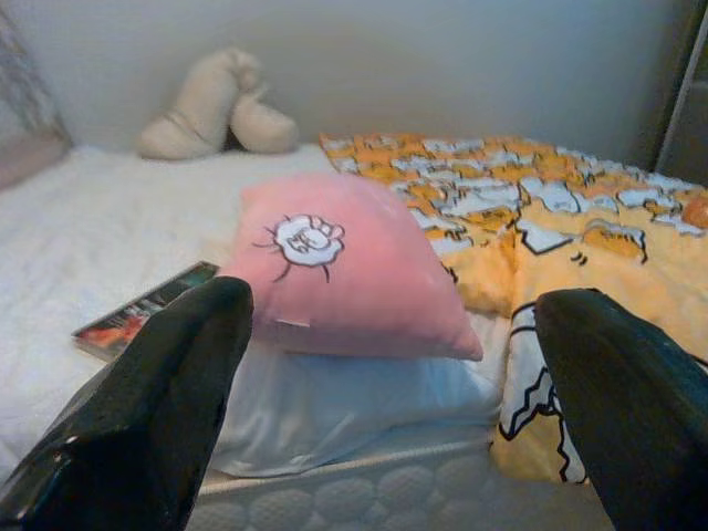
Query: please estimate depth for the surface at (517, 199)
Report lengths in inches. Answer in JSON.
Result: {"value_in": 36.3}
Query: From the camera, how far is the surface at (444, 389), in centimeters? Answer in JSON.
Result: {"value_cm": 47.4}
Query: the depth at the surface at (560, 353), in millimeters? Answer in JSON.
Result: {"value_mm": 91}
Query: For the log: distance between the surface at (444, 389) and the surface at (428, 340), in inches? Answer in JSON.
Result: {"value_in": 3.5}
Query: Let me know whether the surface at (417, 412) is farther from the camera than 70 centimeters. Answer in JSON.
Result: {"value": false}
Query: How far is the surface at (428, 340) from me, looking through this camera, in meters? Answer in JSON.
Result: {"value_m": 0.415}
